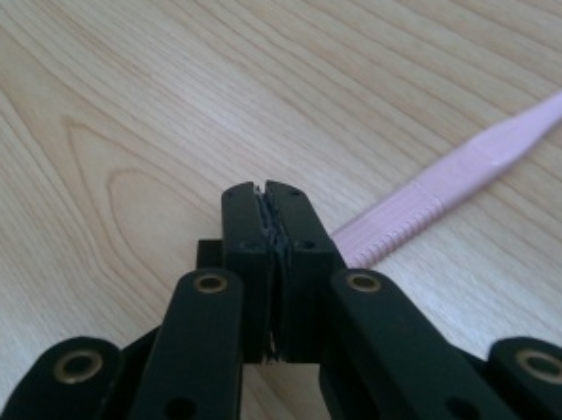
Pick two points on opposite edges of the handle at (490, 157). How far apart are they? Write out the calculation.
Real size ≈ 1.2 cm
Edges: (476, 136), (501, 172)
Size in pixels = √((501 − 476)² + (172 − 136)²) = 44 px
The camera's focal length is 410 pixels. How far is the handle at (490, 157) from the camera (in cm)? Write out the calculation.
Distance from the camera = focal length × real size ÷ size in pixels = 410 × 1.2 ÷ 44 = 11.2 cm
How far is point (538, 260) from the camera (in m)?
0.10
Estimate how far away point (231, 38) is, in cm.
15.0
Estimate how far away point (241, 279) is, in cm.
7.1
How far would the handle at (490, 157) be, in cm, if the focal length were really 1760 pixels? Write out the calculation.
Distance from the camera = focal length × real size ÷ size in pixels = 1760 × 1.2 ÷ 44 = 48.0 cm
